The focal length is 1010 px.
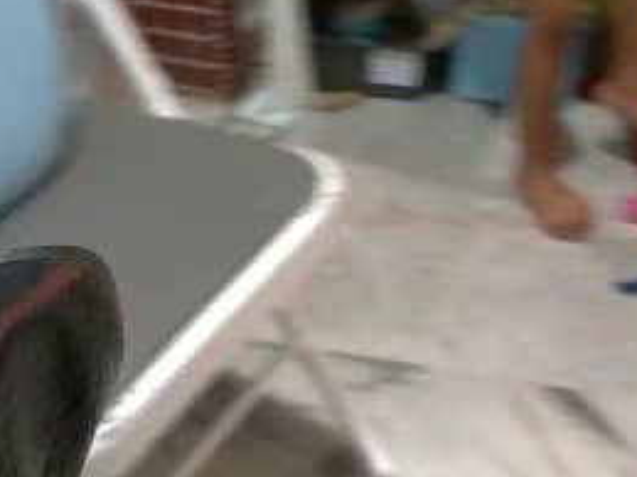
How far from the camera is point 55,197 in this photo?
0.831 metres

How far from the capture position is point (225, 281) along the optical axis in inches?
29.19

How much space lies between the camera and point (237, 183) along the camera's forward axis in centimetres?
83.4

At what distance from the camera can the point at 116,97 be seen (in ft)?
3.243

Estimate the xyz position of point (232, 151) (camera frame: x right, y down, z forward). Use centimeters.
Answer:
(-7.4, -7.5, 87.1)

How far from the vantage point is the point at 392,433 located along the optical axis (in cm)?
114.3

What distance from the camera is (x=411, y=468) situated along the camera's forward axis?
110.3 centimetres

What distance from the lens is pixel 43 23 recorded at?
83.7 cm

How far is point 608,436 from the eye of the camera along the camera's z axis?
113.1 centimetres

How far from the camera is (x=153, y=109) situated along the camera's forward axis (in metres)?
0.938

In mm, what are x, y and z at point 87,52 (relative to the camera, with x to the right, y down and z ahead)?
(-225, -181, 984)
